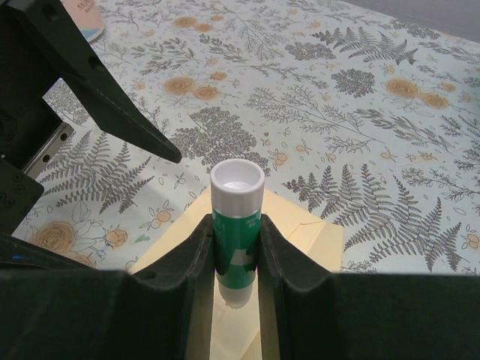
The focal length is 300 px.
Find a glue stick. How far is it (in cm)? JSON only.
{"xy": [237, 179], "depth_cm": 10.9}
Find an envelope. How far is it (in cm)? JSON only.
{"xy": [317, 238], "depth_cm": 25.1}
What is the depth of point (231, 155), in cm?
31.0
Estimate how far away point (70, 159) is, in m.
0.312
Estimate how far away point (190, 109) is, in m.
0.357
